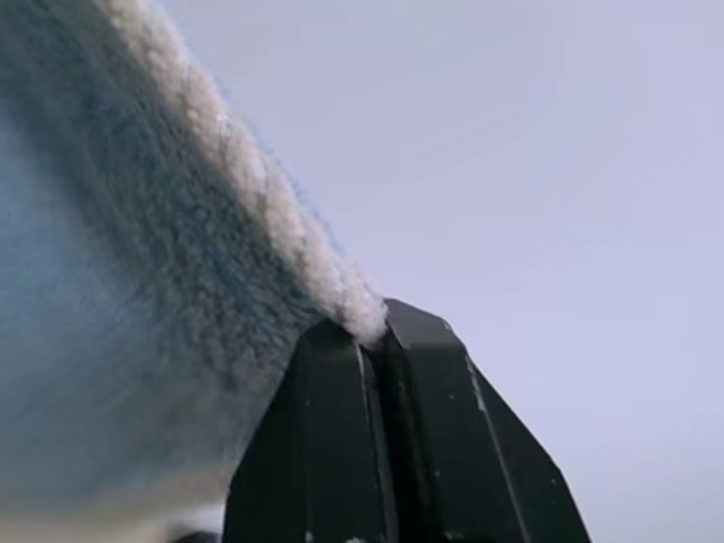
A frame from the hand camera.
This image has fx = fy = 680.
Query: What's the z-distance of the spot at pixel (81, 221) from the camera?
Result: 4.2 inches
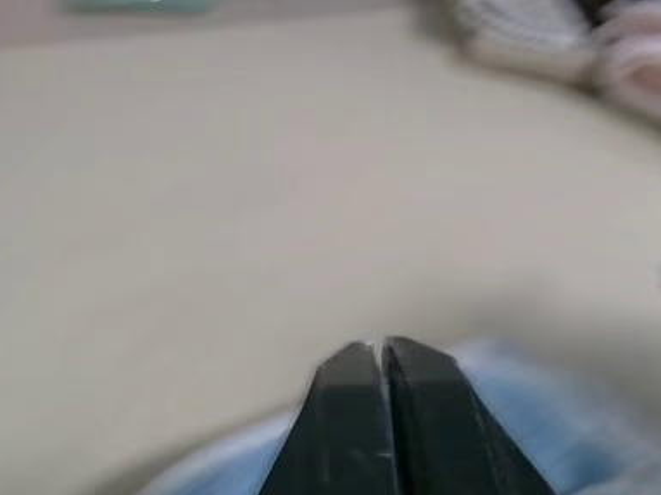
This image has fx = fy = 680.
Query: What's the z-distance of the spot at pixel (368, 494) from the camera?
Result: 2.4 inches
